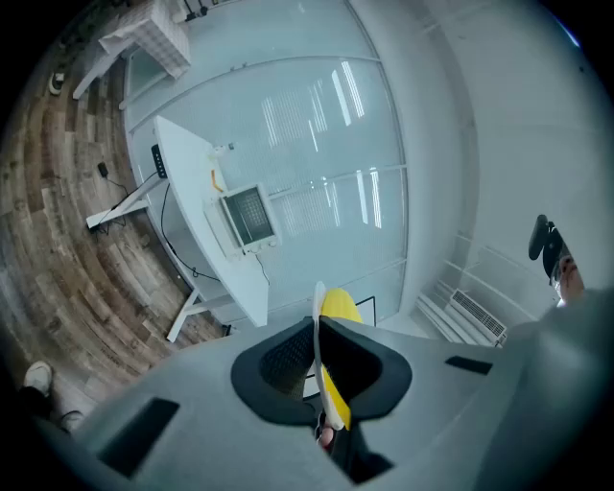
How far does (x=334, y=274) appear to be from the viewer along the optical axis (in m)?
1.465

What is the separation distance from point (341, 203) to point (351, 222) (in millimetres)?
209

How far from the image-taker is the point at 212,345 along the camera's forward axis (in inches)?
2.31

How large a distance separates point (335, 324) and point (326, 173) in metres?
1.179

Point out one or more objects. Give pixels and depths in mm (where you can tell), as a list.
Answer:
- microwave (247, 217): 890 mm
- food (339, 309)
- plate (318, 312)

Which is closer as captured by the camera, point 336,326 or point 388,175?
point 336,326

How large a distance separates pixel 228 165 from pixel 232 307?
126.4 centimetres

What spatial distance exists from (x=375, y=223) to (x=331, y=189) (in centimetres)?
56.7

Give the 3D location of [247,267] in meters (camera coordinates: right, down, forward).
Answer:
(-0.422, 0.143, 0.918)

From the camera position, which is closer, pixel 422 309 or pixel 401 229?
pixel 401 229

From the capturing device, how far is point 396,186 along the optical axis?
4.043 ft

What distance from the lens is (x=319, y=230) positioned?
4.135 feet

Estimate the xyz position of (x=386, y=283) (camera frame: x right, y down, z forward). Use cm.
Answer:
(97.0, 48.1, 169.2)

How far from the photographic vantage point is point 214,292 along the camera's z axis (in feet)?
3.999

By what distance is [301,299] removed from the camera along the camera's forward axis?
4.955 feet

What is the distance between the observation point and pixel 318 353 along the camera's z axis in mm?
97

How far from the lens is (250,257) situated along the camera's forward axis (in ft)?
3.478

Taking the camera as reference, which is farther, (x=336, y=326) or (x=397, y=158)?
(x=397, y=158)
